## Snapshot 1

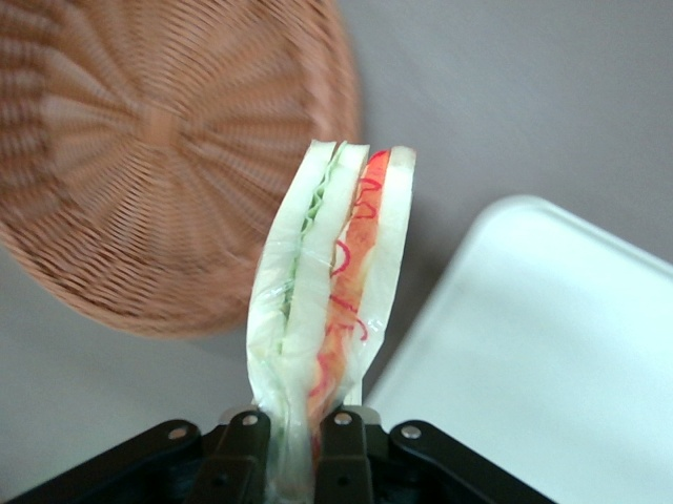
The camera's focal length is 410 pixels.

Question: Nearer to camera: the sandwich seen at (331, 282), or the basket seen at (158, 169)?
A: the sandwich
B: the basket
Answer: A

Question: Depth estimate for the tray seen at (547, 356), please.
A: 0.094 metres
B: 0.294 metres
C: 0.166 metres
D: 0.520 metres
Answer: B

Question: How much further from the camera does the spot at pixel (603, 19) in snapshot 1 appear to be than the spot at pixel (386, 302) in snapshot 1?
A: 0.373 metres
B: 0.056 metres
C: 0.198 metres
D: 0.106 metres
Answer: D

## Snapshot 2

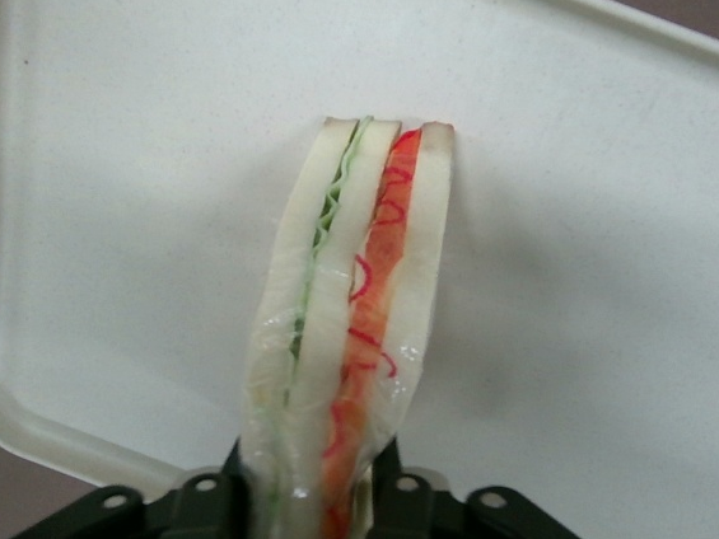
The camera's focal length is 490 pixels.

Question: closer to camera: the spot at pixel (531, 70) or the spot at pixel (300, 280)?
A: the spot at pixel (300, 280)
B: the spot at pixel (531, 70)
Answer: A

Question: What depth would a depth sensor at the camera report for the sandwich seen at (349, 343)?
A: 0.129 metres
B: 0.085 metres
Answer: A

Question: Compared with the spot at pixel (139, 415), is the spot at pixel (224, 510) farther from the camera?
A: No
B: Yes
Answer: A

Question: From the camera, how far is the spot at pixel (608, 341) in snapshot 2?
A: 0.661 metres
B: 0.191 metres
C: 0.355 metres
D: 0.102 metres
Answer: B

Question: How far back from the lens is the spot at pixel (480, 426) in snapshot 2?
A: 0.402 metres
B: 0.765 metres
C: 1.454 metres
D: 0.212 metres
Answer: D

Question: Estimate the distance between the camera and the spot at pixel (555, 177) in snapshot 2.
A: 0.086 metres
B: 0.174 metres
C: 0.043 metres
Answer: B

